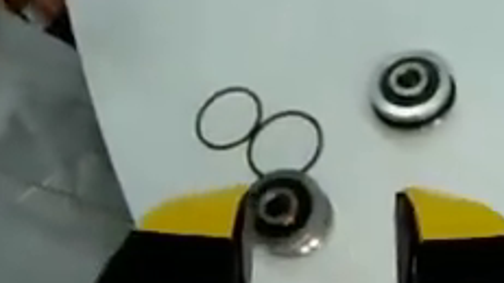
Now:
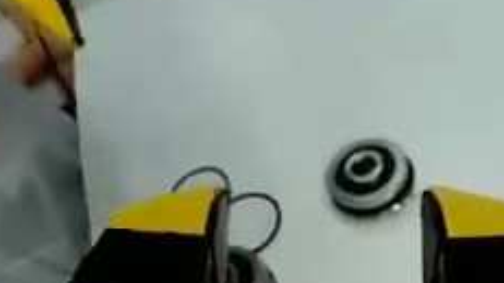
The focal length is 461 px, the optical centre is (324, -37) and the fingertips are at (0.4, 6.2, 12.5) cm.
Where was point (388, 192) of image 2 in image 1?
[433, 106]
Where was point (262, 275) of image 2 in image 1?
[318, 197]
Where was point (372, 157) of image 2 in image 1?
[415, 70]
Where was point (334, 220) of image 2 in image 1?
[380, 137]
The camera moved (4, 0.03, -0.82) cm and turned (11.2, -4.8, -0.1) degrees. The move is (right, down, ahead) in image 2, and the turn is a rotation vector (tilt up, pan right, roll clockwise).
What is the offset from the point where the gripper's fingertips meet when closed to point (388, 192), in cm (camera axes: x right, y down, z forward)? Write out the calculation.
In image 1: (433, 106)
Lens distortion: noticeable, but triangulation still works here
With the camera's turn undone = (433, 106) rotated by (-11.2, 4.8, 0.1) degrees = (486, 218)
Disparity in x = 486 − 388 = 98 px
Pixels from centre = 486 − 324 = 162 px
Depth = (focal length × move right − pixels from centre × move ahead) / disparity = (461 × 4 − 162 × (-0.82)) / 98 = (1844 − (-132.84)) / 98 = 1976.84 / 98 = 20.2 cm
Right of the camera ≈ 3.1 cm
Down from the camera ≈ 11.2 cm
From the fingertips = (right, down, depth) − fingertips = (3.1, 11.2, 20.2) − (0.4, 6.2, 12.5) = (2.7, 5.0, 7.7) cm
Would the fingertips close on that exact spot? no
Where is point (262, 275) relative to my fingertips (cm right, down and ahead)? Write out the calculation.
In image 1: (318, 197)
Lens distortion: too large to triangulate
Depth ≈ 17.0 cm
Right of the camera ≈ -2.8 cm
Down from the camera ≈ 13.9 cm
From the fingertips = (right, down, depth) − fingertips = (-2.8, 13.9, 17.0) − (0.4, 6.2, 12.5) = (-3.2, 7.7, 4.5) cm
Would the fingertips close on that exact spot? no
